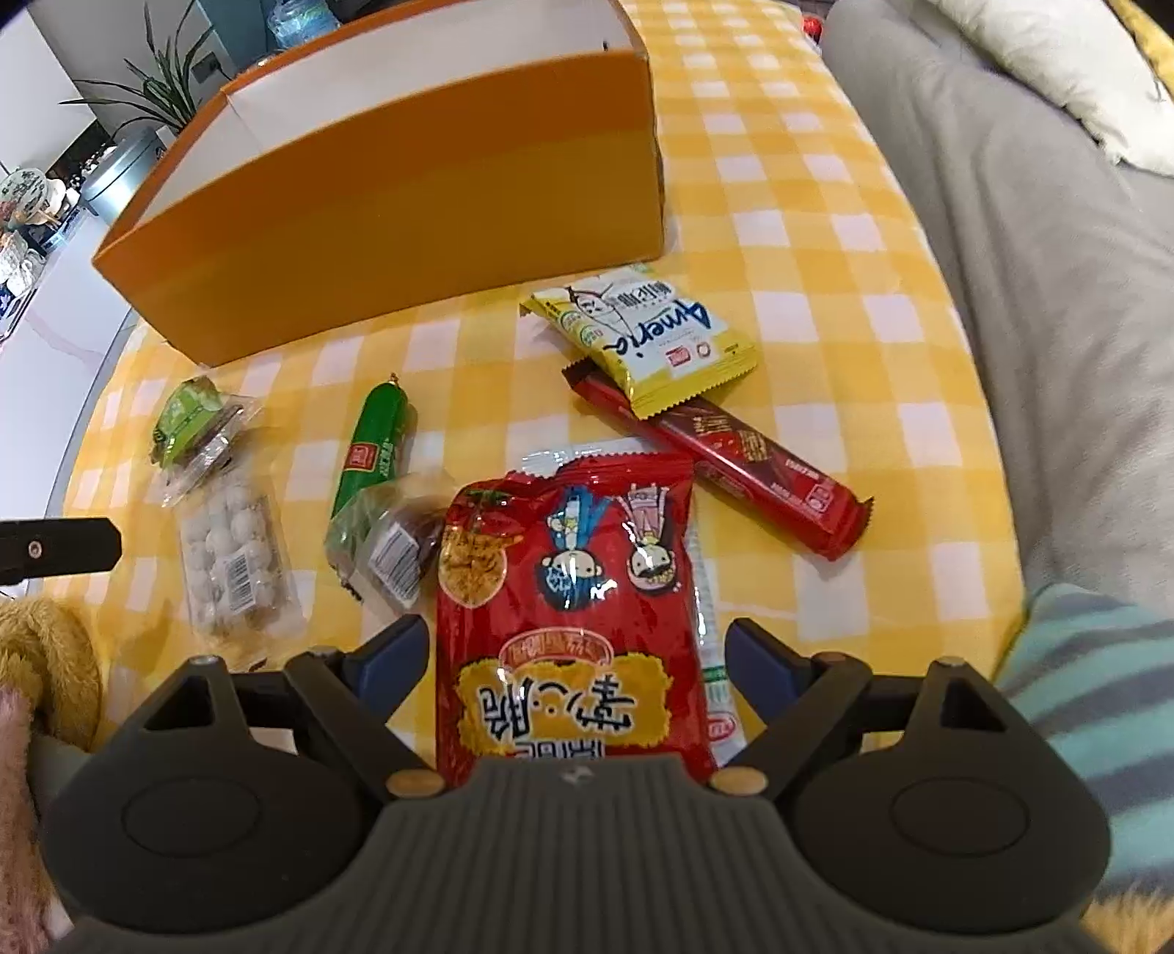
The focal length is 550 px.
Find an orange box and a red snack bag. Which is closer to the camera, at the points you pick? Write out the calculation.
Orange box: at (430, 150), depth ≈ 18.5 cm
Red snack bag: at (564, 604), depth ≈ 13.9 cm
Comparison: 13.9 < 18.5
Closer to the camera: red snack bag
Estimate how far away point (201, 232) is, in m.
0.194
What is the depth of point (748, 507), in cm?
20.0
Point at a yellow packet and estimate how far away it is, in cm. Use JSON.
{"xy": [662, 346], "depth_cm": 20.6}
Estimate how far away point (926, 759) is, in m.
0.054
